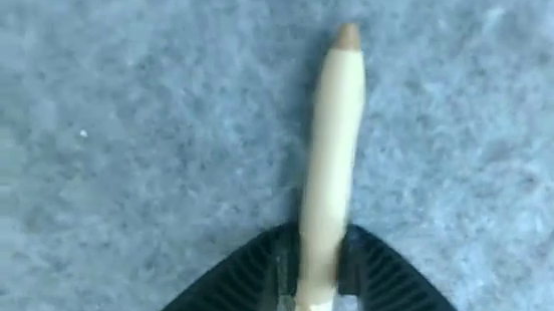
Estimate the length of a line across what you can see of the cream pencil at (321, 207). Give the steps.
Real size ≈ 1.1 cm
Edges: (301, 205), (347, 211)
Size in the image = √((347 - 301)² + (211 - 205)²) = 46 px
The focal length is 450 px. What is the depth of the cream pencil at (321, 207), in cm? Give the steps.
Distance from the camera = focal length × real size / size in the image = 450 × 1.1 / 46 = 10.8 cm
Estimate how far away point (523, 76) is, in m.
0.104
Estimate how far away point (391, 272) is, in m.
0.100
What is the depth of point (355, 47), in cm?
9.8
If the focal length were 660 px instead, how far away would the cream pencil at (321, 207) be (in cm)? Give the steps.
Distance from the camera = focal length × real size / size in the image = 660 × 1.1 / 46 = 15.8 cm
